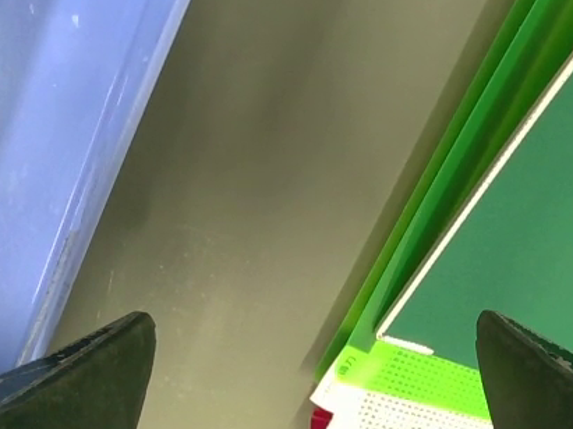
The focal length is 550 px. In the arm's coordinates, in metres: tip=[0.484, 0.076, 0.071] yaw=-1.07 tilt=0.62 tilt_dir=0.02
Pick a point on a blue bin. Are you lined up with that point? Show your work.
Blue bin: pixel (29, 24)
Going straight down, the gripper lands at: (270, 261)
Error right in the image ~ -0.065 m
Error up in the image ~ 0.077 m
Image right, in the arm's axes = (cos(yaw), sin(yaw)) = (cos(-1.07), sin(-1.07)) = (0.480, -0.877)
Image up, in the arm's axes = (-sin(yaw), cos(yaw)) = (0.877, 0.480)
Move = error right * image right + error up * image up = -0.065 * (0.480, -0.877) + 0.077 * (0.877, 0.480) = (0.036, 0.094) m
New position = tip + move = (0.484, 0.076) + (0.036, 0.094) = (0.520, 0.170) m
Distance to move = sqrt(0.036**2 + 0.094**2) = 0.101 m
Lined up (within 0.02 m)? 0.101 >= 0.02, so no
